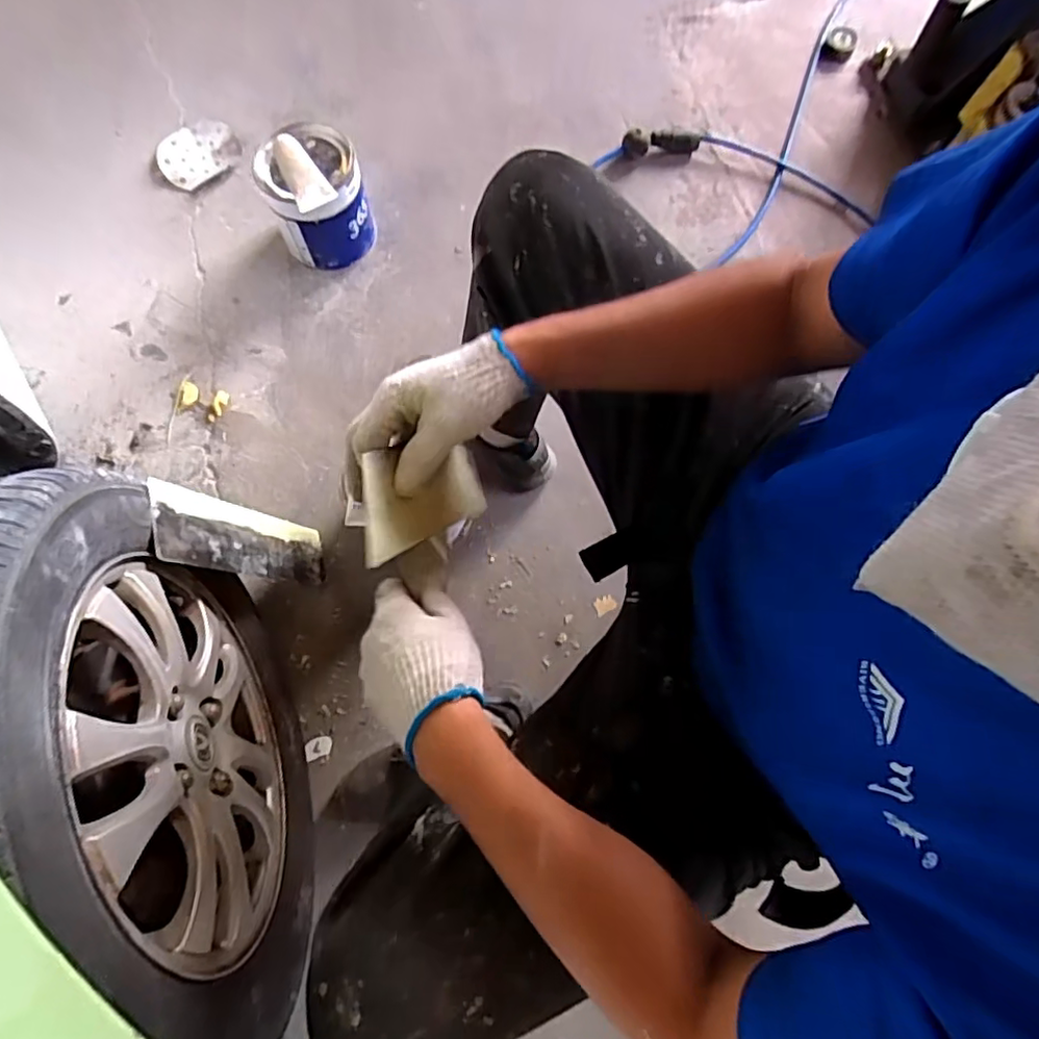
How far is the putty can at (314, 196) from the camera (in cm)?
97.6
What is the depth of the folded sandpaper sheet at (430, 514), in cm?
46.9
